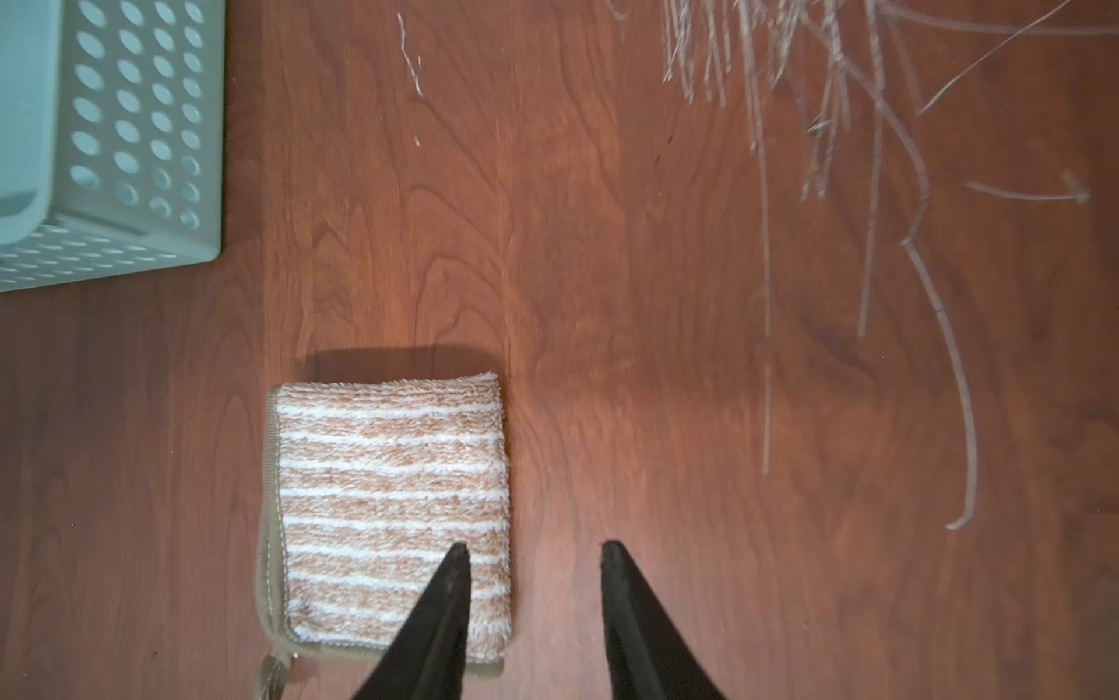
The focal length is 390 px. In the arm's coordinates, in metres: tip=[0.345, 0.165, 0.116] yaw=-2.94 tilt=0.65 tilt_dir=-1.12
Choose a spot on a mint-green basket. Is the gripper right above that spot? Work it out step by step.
Mint-green basket: pixel (111, 69)
Where the gripper would land: (583, 491)
Offset right in the picture ≈ -0.225 m
Offset up in the picture ≈ 0.191 m
Picture right, in the arm's axes = (cos(yaw), sin(yaw)) = (cos(-2.94), sin(-2.94)) = (-0.980, -0.200)
Picture up, in the arm's axes = (-sin(yaw), cos(yaw)) = (0.200, -0.980)
Move = offset right × picture right + offset up × picture up = -0.225 × (-0.980, -0.200) + 0.191 × (0.200, -0.980) = (0.259, -0.142) m
Target = tip + move = (0.345, 0.165) + (0.259, -0.142) = (0.604, 0.023) m
Distance to move = √(0.259² + (-0.142)²) = 0.295 m
Lined up (within 0.02 m)? 0.295 ≥ 0.02, so no
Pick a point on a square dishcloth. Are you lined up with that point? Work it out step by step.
Square dishcloth: pixel (386, 462)
Where the gripper would land: (583, 491)
Offset right in the picture ≈ -0.099 m
Offset up in the picture ≈ 0.012 m
Picture right, in the arm's axes = (cos(yaw), sin(yaw)) = (cos(-2.94), sin(-2.94)) = (-0.980, -0.200)
Picture up, in the arm's axes = (-sin(yaw), cos(yaw)) = (0.200, -0.980)
Move = offset right × picture right + offset up × picture up = -0.099 × (-0.980, -0.200) + 0.012 × (0.200, -0.980) = (0.099, 0.008) m
Target = tip + move = (0.345, 0.165) + (0.099, 0.008) = (0.444, 0.173) m
Distance to move = √(0.099² + 0.008²) = 0.099 m
Lined up (within 0.02 m)? 0.099 ≥ 0.02, so no
